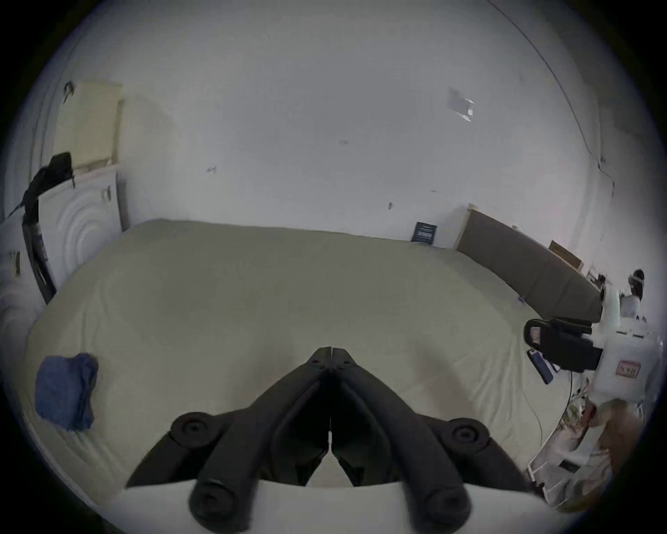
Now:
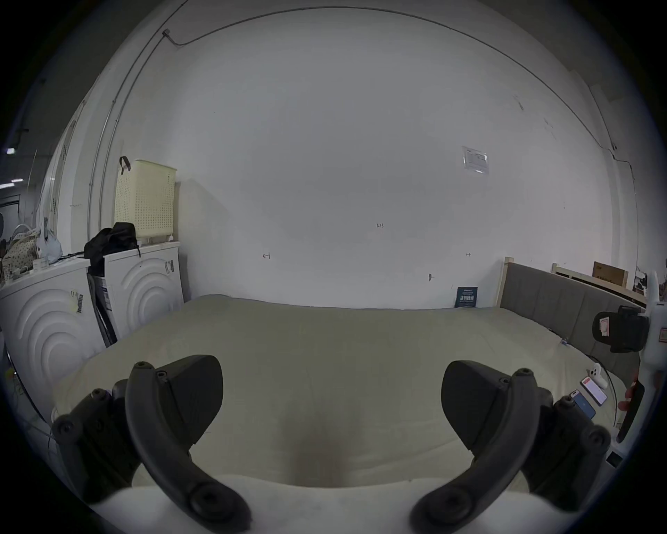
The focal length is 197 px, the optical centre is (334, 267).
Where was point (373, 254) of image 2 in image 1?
[332, 173]
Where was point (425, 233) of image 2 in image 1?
[392, 159]
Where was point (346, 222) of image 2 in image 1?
[306, 135]
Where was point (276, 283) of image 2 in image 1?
[221, 200]
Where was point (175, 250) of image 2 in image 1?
[114, 174]
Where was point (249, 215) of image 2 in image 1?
[196, 124]
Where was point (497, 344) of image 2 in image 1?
[456, 284]
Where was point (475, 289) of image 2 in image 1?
[434, 228]
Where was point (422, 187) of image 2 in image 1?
[397, 113]
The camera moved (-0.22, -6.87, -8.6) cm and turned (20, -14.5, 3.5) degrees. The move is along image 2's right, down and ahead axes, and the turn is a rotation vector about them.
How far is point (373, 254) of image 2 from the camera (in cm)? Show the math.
Match in image 1: (332, 173)
Lens distortion: too large to triangulate
Depth ≈ 108.8 cm
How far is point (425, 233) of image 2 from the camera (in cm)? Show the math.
Match in image 1: (392, 159)
Lens distortion: too large to triangulate
Depth ≈ 106.0 cm
